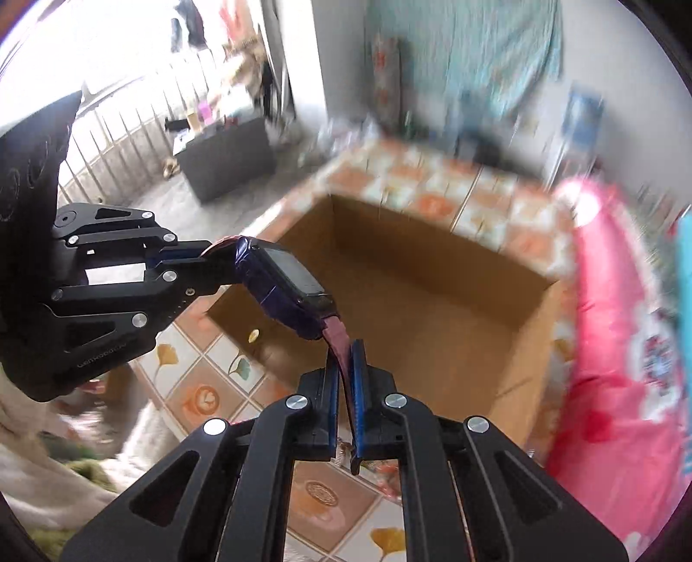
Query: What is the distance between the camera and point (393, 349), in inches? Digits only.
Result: 13.1
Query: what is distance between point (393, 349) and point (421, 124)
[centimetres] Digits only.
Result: 194.0
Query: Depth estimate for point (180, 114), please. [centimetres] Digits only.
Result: 163.5
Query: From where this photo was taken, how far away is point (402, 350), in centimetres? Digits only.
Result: 33.0
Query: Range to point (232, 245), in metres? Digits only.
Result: 0.150
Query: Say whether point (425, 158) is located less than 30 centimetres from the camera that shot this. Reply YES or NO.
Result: NO
